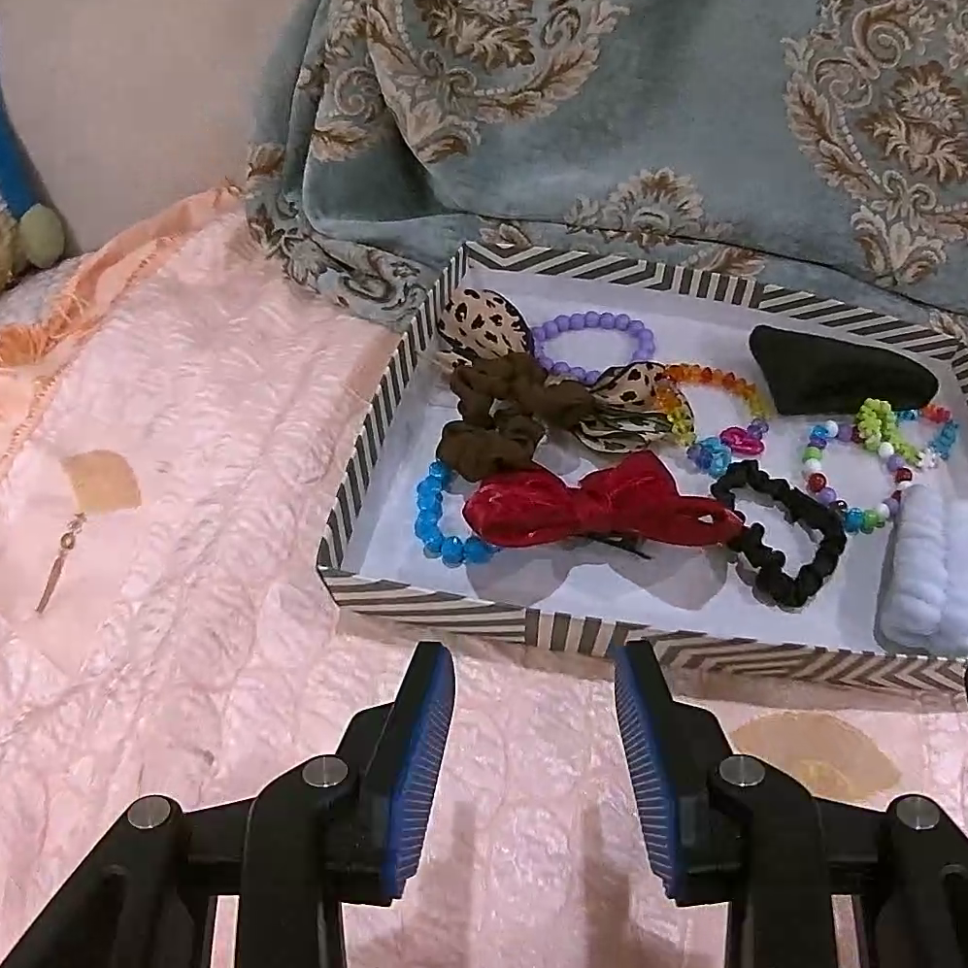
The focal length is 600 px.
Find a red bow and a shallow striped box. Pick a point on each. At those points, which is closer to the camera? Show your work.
Red bow: pixel (630, 499), depth ≈ 23.7 cm
Shallow striped box: pixel (409, 605), depth ≈ 20.8 cm
Depths: 20.8 < 23.7
Closer: shallow striped box
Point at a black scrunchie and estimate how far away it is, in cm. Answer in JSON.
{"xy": [791, 591], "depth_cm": 23.2}
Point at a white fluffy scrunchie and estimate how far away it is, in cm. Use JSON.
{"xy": [937, 600], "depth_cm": 20.4}
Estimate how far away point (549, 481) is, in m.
0.240
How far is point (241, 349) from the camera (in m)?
0.324
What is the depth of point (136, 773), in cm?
17.4
